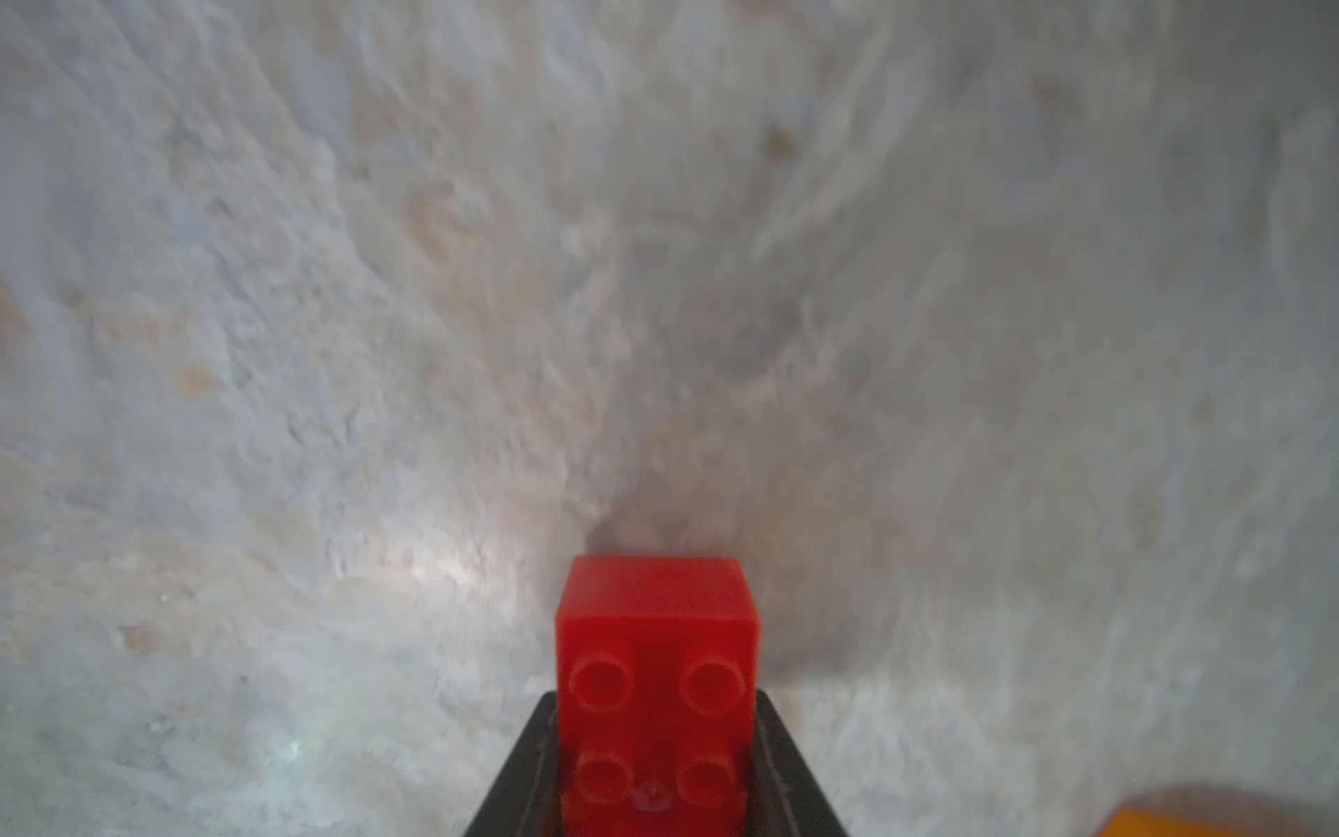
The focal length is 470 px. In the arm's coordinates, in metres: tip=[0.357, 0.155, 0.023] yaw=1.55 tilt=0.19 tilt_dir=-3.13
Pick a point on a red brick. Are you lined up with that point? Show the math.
Red brick: at (656, 689)
Going straight down, the gripper lands at: (651, 710)
Gap right in the image ~ 0.001 m
Gap up in the image ~ 0.021 m
Image right, in the arm's axes = (cos(yaw), sin(yaw)) = (cos(1.55), sin(1.55)) = (0.021, 1.000)
Image up, in the arm's axes = (-sin(yaw), cos(yaw)) = (-1.000, 0.021)
Move = gap right * image right + gap up * image up = 0.001 * (0.021, 1.000) + 0.021 * (-1.000, 0.021) = (-0.021, 0.001) m
New position = tip + move = (0.357, 0.155) + (-0.021, 0.001) = (0.336, 0.156) m
Length of the move = sqrt((-0.021)**2 + 0.001**2) = 0.021 m
Lined up (within 0.02 m)? 0.021 >= 0.02, so no
